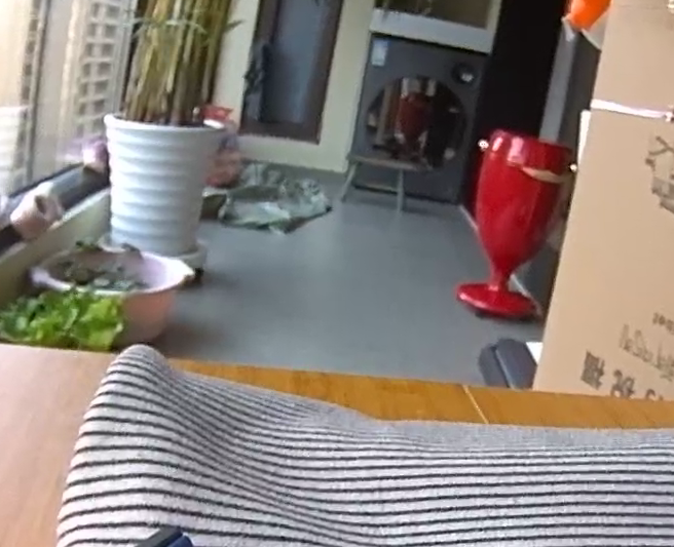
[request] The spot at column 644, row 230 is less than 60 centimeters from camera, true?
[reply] no
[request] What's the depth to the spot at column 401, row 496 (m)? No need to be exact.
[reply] around 0.17 meters
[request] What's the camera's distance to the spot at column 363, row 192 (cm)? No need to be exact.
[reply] around 375 centimeters
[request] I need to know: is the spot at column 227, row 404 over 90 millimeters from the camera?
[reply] yes
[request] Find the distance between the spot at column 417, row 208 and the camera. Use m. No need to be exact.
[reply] around 3.61 meters
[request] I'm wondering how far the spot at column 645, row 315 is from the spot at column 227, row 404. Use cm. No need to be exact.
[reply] around 82 centimeters
